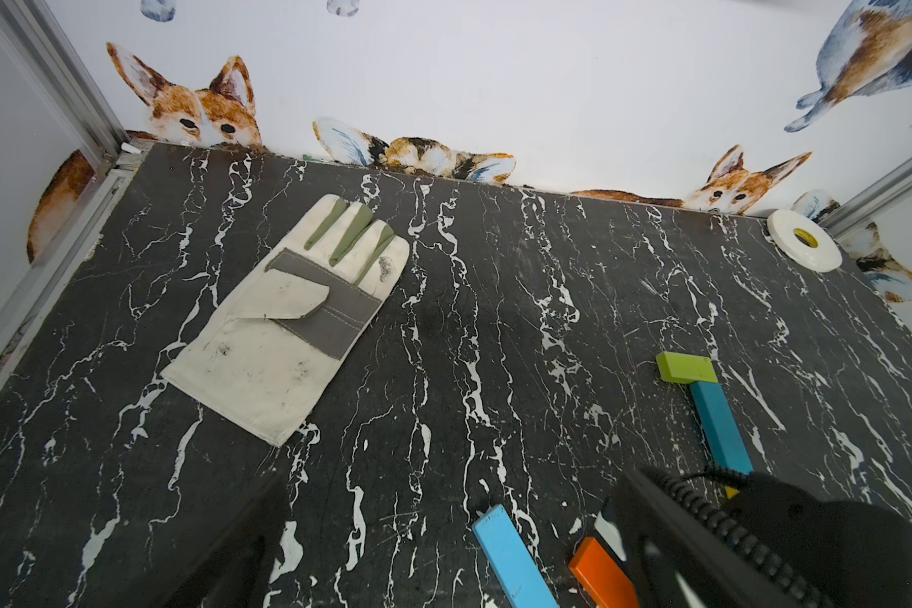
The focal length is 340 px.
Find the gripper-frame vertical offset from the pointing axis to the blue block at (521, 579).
208 mm down
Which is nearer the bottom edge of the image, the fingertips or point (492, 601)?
Point (492, 601)
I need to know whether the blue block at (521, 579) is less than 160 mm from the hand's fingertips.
No
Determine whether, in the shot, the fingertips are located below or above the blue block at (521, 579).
Above
